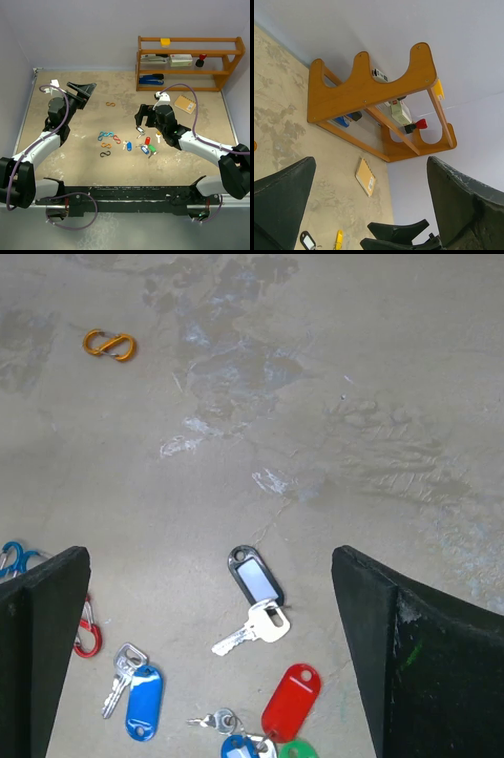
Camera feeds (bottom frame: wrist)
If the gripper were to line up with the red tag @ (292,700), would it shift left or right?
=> right
